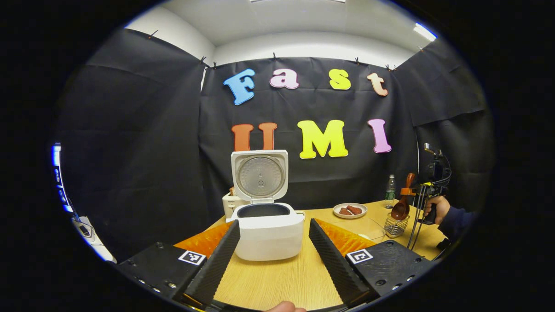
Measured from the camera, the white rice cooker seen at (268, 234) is 31.7 centimeters away.
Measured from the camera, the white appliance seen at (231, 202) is 62.5 centimeters away.
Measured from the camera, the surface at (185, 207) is 73.4 centimeters away.
